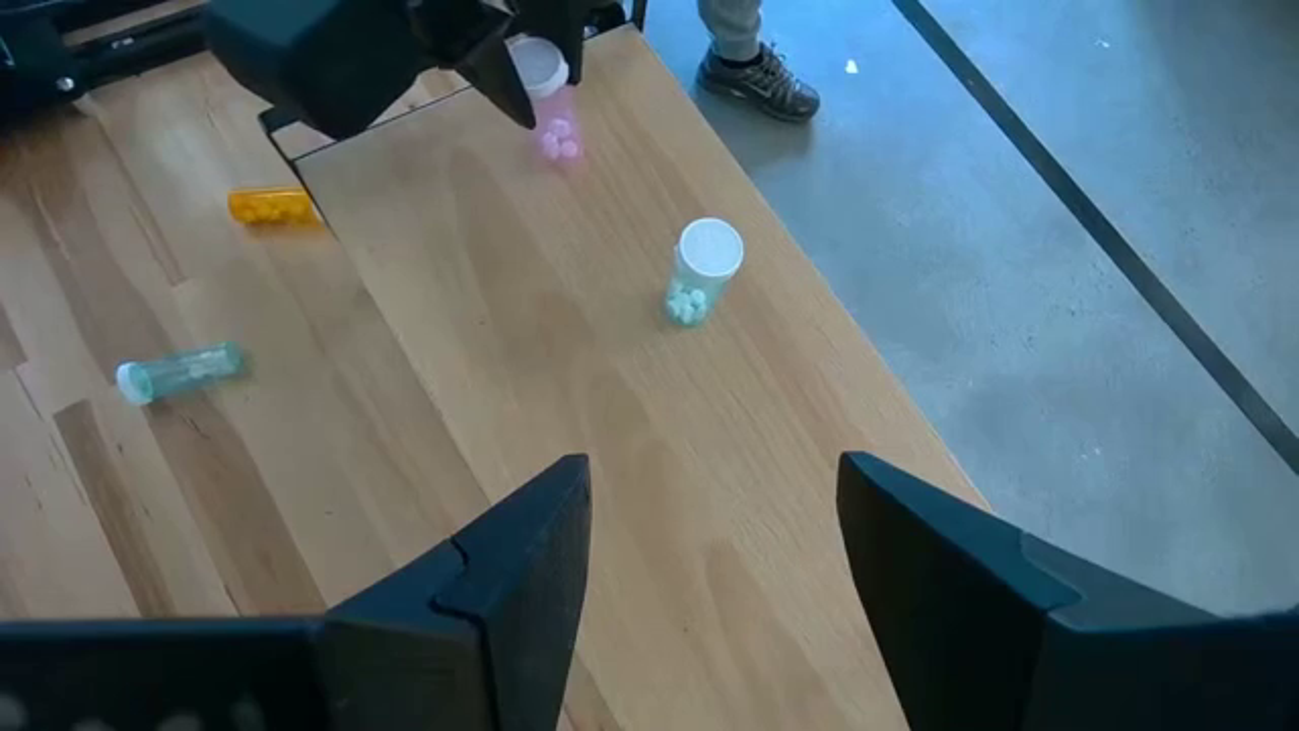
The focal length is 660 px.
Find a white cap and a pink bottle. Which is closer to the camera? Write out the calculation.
White cap: pixel (711, 246), depth ≈ 26.6 cm
Pink bottle: pixel (538, 59), depth ≈ 30.8 cm
Compare the depths: 26.6 < 30.8
Closer to the camera: white cap
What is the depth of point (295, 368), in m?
0.427
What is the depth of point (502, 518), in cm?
7.9
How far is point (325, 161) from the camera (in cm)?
31.7
